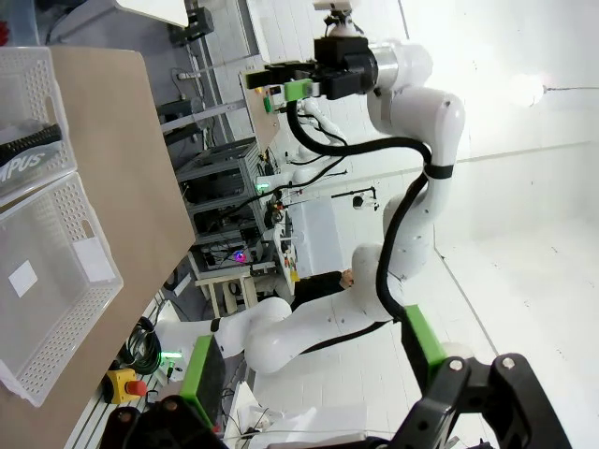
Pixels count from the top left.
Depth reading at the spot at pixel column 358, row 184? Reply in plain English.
Roughly 3.46 m from the viewpoint.
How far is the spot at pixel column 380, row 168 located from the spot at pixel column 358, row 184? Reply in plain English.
0.28 m
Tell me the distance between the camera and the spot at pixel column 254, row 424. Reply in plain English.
I'd estimate 1.11 m.
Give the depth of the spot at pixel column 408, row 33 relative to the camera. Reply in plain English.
Around 2.73 m.
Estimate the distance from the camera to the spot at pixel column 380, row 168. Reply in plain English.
Somewhere near 3.36 m.
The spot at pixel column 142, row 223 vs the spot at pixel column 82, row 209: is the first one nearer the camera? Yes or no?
No
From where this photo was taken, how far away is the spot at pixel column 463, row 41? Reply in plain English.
2.65 m from the camera.
